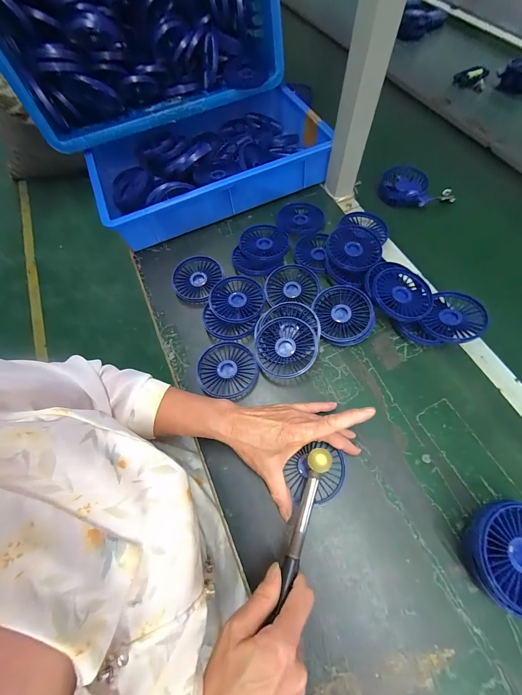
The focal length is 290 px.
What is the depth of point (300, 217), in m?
0.527
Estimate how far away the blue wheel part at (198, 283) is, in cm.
49.9
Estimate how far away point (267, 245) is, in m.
0.495
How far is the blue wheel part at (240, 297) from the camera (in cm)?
46.3
